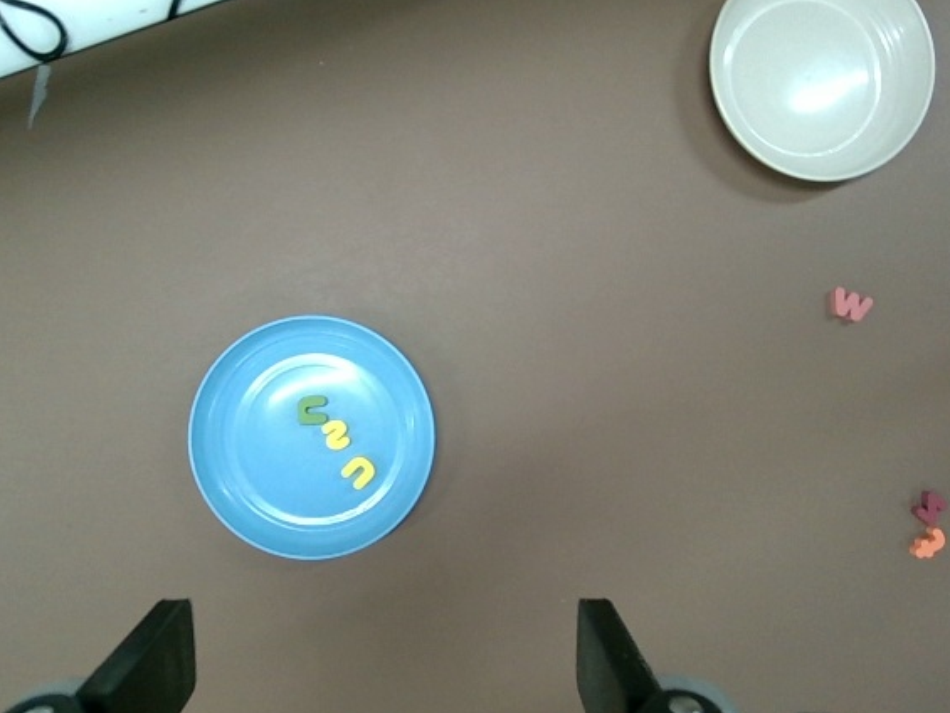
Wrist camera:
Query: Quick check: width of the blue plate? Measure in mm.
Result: 199 millimeters
